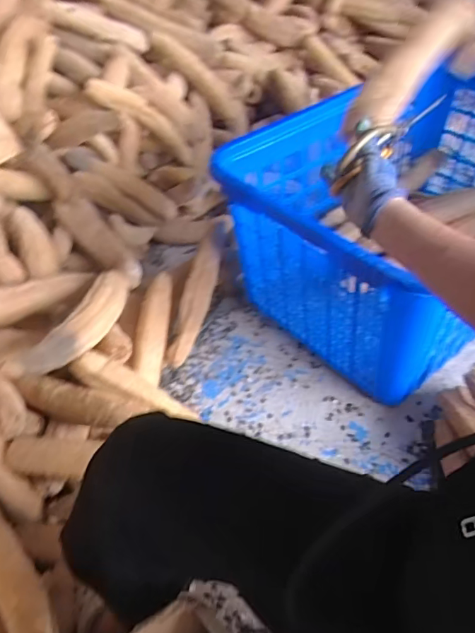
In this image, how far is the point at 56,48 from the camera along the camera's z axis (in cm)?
157.0

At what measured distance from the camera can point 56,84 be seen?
1.576 m

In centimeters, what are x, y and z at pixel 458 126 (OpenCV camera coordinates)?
(60.5, -52.0, 134.8)

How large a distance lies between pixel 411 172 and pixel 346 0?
3.647ft

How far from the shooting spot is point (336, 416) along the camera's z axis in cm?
101.2

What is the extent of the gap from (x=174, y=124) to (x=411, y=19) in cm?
156.6

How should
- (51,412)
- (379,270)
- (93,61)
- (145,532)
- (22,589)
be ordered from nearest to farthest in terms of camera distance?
1. (145,532)
2. (22,589)
3. (379,270)
4. (51,412)
5. (93,61)

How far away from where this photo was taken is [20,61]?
139.2 centimetres

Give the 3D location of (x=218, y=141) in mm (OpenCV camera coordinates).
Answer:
(-62, -580, 1619)

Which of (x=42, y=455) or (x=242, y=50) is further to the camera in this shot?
(x=242, y=50)

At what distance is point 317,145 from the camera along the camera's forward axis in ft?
3.818

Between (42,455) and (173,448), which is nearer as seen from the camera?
(173,448)

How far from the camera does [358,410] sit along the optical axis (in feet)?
3.331

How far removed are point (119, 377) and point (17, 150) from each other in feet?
2.899

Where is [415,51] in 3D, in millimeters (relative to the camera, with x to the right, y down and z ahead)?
(288, -427, 793)

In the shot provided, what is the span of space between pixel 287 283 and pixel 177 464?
63.4 cm

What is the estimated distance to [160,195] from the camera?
4.510ft

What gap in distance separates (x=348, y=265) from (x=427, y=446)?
41.5 cm

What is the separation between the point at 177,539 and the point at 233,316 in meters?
0.776

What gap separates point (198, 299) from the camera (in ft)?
3.740

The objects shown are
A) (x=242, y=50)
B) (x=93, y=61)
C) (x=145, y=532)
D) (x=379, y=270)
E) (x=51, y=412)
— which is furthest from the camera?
(x=242, y=50)

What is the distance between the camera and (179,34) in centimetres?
170.0

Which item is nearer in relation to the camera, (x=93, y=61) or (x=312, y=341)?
(x=312, y=341)
